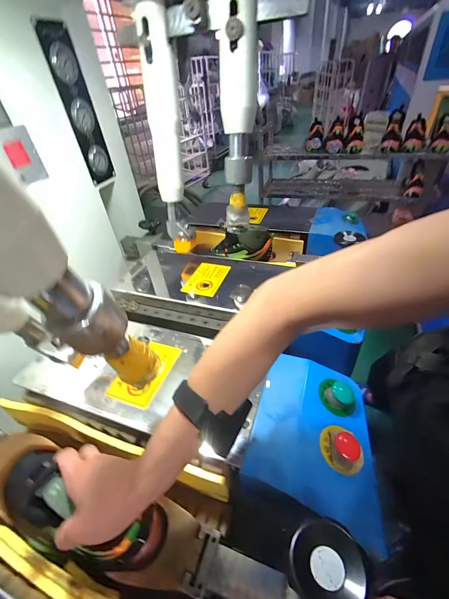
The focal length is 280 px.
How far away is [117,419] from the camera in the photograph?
1.335 feet

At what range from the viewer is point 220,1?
44.4 cm

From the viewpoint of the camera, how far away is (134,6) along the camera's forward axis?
46.9 cm

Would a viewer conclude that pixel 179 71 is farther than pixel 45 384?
Yes

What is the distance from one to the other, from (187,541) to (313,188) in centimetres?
183.4

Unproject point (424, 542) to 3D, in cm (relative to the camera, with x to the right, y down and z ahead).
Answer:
(32.6, 39.5, 44.9)

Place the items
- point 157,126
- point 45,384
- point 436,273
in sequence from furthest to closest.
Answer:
point 157,126
point 45,384
point 436,273

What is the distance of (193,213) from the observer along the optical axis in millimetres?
1113

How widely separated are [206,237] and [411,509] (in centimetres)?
79.1

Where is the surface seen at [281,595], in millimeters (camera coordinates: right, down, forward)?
(58, 298, 278)

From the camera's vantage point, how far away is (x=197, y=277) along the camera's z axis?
0.660 metres

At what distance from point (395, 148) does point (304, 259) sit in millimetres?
1141

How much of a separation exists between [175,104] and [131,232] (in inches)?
17.89

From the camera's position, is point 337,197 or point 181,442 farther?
point 337,197

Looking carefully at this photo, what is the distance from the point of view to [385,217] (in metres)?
1.797

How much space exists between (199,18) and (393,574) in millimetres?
911

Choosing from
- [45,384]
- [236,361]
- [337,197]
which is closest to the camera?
[236,361]

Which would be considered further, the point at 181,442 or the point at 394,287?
the point at 181,442

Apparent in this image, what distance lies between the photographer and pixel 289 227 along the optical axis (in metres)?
1.496

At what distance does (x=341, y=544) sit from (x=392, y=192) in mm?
1770

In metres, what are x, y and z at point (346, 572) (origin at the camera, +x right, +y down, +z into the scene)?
(0.112, 0.250, 0.253)

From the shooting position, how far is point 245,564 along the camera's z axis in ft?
0.991

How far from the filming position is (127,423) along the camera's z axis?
402 mm
